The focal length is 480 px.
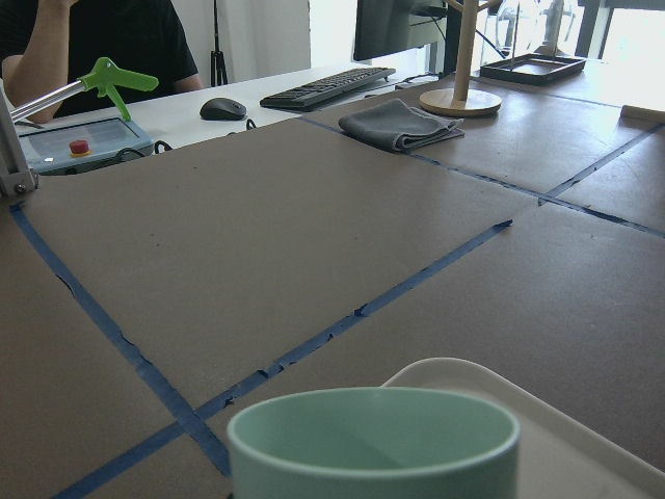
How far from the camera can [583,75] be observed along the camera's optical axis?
969 mm

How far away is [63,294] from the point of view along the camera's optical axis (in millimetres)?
355

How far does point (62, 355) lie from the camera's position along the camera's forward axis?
300 millimetres

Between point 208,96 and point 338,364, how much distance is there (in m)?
1.15

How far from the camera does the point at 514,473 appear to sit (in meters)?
0.15

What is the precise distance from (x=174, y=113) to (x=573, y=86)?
2.774ft

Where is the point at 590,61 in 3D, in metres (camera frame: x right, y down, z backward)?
(0.588, -0.435, -1.099)

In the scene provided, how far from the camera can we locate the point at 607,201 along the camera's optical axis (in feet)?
1.56

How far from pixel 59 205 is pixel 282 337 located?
316 mm

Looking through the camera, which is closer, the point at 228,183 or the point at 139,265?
the point at 139,265

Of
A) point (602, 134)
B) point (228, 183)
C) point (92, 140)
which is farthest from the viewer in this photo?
point (92, 140)

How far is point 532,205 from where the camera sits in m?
0.47

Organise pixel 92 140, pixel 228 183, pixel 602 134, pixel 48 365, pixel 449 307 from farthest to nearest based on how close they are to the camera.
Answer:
pixel 92 140, pixel 602 134, pixel 228 183, pixel 449 307, pixel 48 365

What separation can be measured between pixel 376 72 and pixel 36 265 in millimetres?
1150

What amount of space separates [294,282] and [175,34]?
1.18 meters

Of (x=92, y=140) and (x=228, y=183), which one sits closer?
(x=228, y=183)

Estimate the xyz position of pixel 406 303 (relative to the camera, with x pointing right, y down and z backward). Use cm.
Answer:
(5.2, 3.6, -34.0)

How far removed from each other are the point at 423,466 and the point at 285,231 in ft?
0.96

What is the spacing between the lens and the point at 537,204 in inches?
18.55

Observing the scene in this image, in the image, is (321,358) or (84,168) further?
(84,168)

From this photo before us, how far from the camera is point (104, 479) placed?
0.743 feet

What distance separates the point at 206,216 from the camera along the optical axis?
0.46 m

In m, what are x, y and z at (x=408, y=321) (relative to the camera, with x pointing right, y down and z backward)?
(0.051, 0.046, -0.322)
